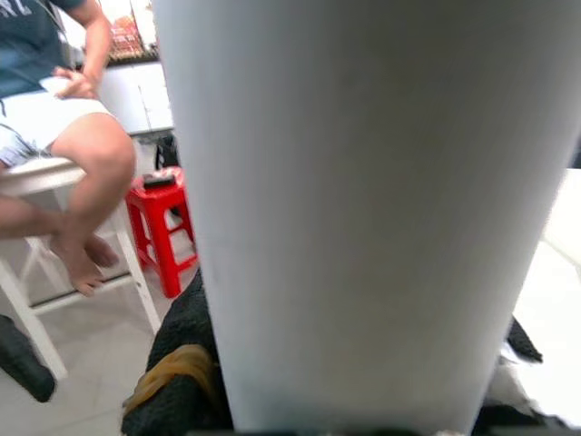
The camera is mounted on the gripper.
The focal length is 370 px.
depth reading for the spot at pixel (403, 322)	4 centimetres
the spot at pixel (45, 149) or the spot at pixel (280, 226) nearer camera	the spot at pixel (280, 226)
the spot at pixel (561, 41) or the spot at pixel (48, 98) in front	the spot at pixel (561, 41)
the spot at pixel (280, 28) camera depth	3 centimetres
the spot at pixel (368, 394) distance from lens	5 centimetres
